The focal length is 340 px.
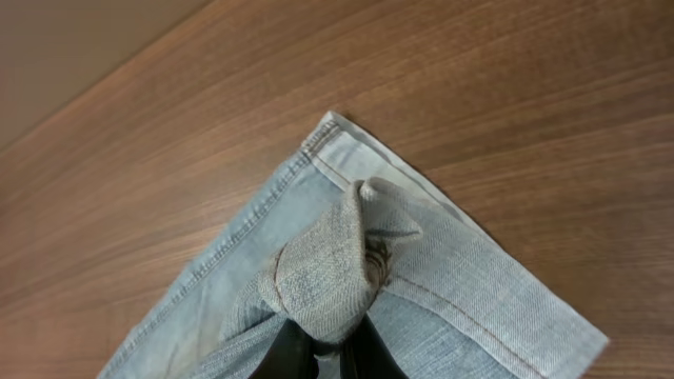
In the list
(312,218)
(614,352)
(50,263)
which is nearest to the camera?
(614,352)

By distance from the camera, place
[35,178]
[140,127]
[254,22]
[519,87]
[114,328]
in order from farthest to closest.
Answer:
1. [35,178]
2. [140,127]
3. [114,328]
4. [254,22]
5. [519,87]

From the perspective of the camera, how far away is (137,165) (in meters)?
0.364

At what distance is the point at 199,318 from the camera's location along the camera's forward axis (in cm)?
28.8

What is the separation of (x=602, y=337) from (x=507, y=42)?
16.5 centimetres

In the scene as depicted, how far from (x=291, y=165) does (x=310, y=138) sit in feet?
0.085

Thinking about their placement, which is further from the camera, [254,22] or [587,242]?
[254,22]

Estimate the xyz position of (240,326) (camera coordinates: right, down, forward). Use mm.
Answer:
(-72, 107, 262)

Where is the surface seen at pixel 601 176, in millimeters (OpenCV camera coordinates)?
(135, -6, 171)

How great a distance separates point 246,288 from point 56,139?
401 millimetres

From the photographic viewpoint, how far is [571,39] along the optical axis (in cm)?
18.7

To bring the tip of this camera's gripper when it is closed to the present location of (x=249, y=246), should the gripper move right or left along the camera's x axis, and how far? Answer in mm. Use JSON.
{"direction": "left", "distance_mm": 68}

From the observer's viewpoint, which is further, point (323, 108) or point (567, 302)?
point (323, 108)

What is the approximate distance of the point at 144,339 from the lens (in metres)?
0.318

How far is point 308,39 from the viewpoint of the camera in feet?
0.909

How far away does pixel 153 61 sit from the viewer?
37.9 cm

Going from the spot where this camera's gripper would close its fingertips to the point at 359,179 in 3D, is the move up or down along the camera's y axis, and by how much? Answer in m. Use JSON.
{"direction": "up", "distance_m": 0.041}

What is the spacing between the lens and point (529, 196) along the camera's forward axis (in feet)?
0.608

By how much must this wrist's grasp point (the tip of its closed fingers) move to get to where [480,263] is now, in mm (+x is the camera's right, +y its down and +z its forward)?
(82, 7, 94)

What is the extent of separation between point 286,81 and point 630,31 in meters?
0.219

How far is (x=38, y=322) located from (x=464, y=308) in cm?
49.9

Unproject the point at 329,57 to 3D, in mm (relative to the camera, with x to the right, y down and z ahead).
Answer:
(-4, -101, 264)

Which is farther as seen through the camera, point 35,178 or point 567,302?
point 35,178

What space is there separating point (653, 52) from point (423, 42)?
119 mm

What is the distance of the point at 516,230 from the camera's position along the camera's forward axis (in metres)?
0.186

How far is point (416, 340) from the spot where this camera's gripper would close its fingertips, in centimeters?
12.7

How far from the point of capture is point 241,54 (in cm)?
31.2
